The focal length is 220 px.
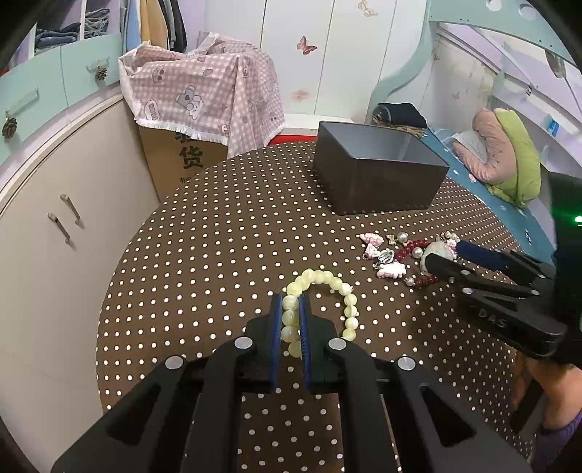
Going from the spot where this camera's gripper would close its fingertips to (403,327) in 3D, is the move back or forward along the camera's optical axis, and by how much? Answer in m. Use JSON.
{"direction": "forward", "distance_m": 0.026}

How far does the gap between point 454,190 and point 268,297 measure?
1.170 feet

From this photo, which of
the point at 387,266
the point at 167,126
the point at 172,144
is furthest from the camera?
the point at 172,144

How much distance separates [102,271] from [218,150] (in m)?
0.62

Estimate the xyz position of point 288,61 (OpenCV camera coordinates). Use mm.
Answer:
(-19, -1144, 1076)

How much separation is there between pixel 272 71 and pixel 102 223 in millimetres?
1129

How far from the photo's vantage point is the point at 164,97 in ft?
1.88

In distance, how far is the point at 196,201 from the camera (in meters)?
0.23

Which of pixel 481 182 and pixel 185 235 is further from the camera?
pixel 481 182

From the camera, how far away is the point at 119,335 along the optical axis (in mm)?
128

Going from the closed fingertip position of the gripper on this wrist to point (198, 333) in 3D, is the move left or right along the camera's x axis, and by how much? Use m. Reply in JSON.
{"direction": "left", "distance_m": 0.066}

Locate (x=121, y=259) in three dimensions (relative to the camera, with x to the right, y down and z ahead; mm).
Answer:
(-164, 15, 172)

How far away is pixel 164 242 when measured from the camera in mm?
191

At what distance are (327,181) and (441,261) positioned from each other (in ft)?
0.48

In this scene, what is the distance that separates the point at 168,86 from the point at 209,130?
0.24 metres

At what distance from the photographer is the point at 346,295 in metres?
0.16

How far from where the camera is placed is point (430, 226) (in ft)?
0.78

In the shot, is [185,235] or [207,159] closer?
[185,235]

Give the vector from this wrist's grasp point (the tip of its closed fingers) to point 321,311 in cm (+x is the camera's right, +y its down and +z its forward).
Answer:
(2.2, 1.6, 3.3)

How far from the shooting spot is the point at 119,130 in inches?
21.64

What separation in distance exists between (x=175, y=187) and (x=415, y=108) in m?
1.71

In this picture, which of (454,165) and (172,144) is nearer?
(172,144)

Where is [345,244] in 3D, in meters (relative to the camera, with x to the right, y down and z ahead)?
(0.051, 0.000, 0.208)

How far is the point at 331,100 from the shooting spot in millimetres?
1308

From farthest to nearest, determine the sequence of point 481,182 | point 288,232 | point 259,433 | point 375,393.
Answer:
point 481,182, point 288,232, point 259,433, point 375,393

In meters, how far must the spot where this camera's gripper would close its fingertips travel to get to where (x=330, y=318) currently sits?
0.05

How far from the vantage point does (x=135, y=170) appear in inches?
28.14
